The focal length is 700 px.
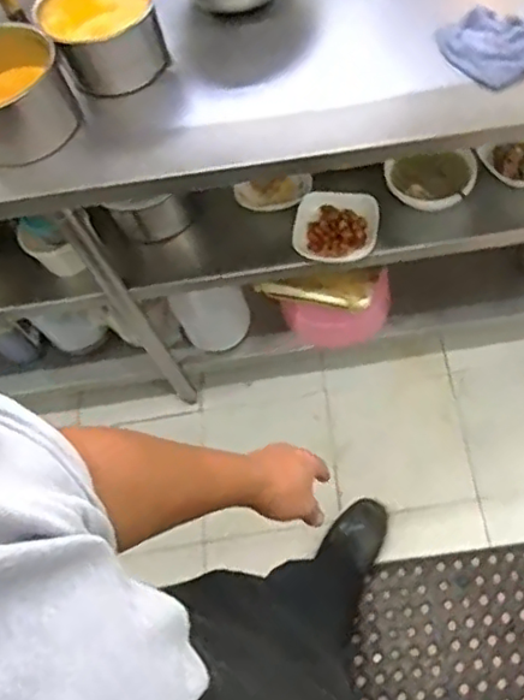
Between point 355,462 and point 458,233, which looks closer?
point 458,233

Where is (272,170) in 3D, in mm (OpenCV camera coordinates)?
(15, -259, 988)

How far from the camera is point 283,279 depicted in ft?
4.564

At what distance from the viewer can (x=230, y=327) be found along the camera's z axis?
1.626 meters

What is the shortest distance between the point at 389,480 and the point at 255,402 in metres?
0.400

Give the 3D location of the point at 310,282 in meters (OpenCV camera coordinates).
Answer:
(0.099, -0.138, 1.399)

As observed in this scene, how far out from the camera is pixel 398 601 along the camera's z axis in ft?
5.028

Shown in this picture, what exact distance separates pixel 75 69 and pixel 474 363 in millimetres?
1184

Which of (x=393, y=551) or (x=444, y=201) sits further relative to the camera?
(x=393, y=551)

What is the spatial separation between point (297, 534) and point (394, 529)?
218mm

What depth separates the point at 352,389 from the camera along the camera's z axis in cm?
184.4

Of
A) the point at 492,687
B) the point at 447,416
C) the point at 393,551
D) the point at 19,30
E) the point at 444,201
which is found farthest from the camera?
the point at 447,416

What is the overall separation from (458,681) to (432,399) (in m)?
0.631

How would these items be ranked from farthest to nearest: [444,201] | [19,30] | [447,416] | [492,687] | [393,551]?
[447,416], [393,551], [492,687], [444,201], [19,30]

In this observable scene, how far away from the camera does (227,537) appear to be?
1.669 m

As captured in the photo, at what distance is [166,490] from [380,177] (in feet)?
2.928

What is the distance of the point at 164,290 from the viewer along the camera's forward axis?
141.3cm

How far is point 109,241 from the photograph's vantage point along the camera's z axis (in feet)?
4.503

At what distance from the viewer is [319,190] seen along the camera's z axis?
1348mm

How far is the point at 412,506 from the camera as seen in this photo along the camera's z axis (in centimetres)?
163.3

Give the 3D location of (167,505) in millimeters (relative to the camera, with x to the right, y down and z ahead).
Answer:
(-72, 120, 587)

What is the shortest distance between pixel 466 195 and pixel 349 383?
0.707 meters

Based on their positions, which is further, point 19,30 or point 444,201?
point 444,201
